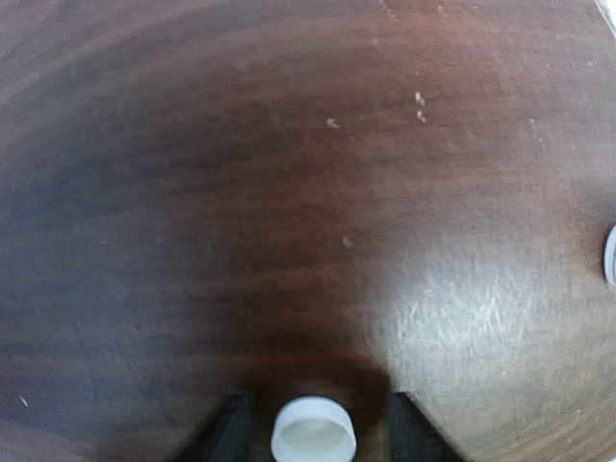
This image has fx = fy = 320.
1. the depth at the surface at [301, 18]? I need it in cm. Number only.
8.7
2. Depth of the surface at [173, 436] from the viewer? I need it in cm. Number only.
9.5
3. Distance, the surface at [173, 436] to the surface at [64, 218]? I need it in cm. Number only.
8.6
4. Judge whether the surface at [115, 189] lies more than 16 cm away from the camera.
no
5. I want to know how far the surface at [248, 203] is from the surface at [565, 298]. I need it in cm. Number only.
11.8
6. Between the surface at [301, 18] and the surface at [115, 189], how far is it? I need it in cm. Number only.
8.0
